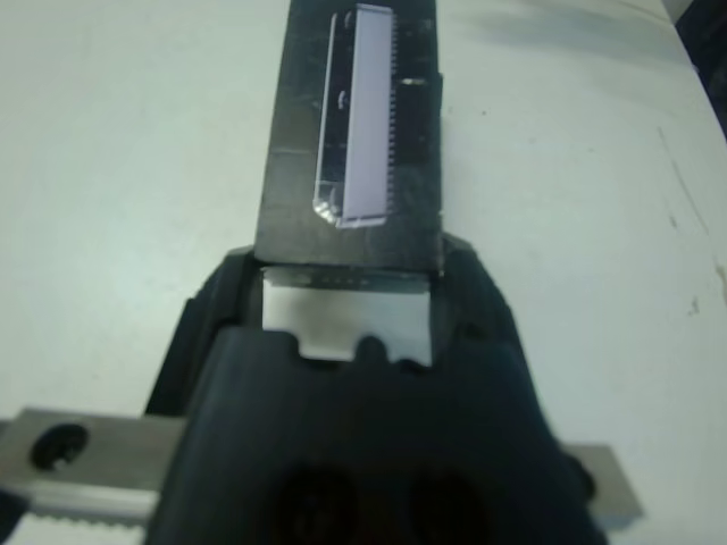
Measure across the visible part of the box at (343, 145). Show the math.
Actual size: about 5.1 cm
Opposite edges: (269, 145), (439, 145)
Size in the image = 439 - 269 = 170 px
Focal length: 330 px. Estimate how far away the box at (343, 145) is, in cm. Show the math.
Depth = focal length * actual size / size in the image = 330 * 5.1 / 170 = 9.9 cm
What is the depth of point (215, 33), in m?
0.21
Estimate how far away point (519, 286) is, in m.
0.15
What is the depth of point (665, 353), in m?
0.14
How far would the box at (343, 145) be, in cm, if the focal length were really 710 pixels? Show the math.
Depth = focal length * actual size / size in the image = 710 * 5.1 / 170 = 21.3 cm
